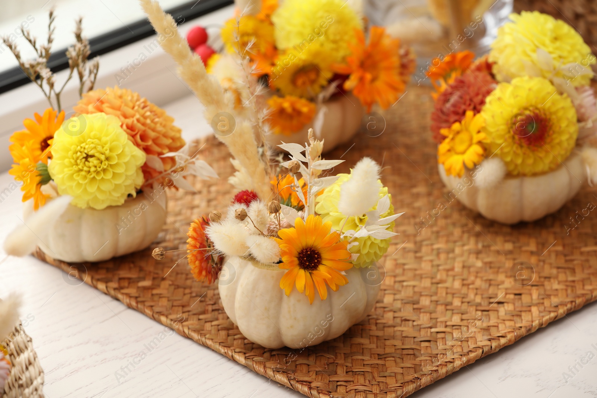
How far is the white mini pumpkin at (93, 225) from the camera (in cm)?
89.5
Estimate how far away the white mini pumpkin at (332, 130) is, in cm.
100.3
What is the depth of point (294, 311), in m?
0.831
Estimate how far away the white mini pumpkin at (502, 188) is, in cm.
92.8
